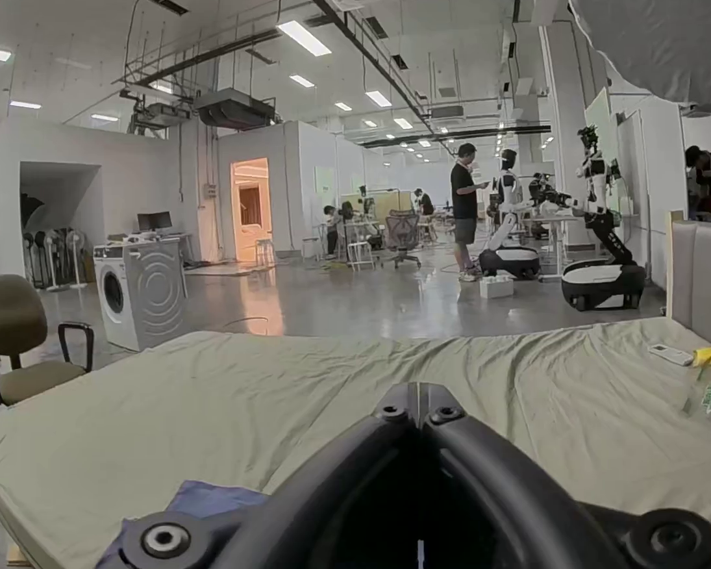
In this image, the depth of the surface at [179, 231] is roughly 7.72 metres.
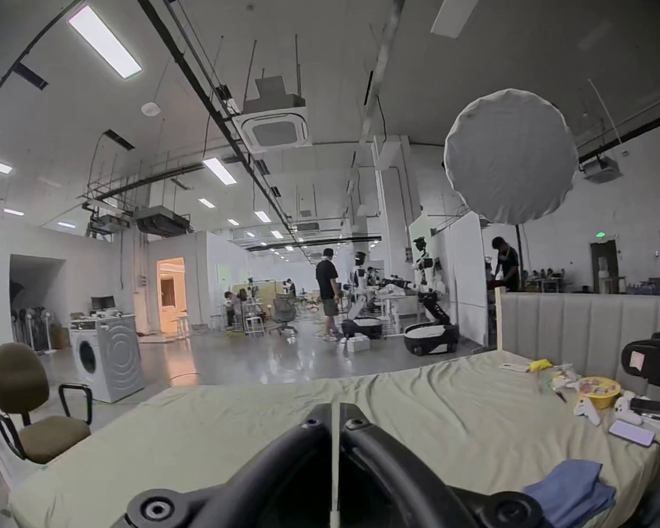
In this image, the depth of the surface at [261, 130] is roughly 3.30 metres.
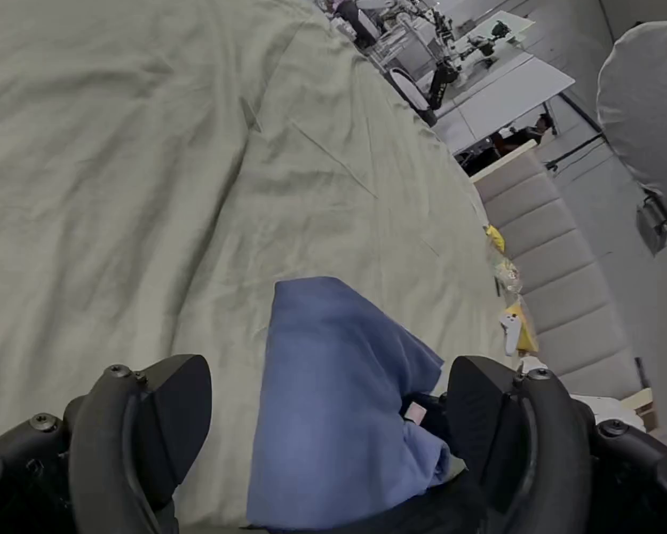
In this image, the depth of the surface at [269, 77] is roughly 0.33 metres.
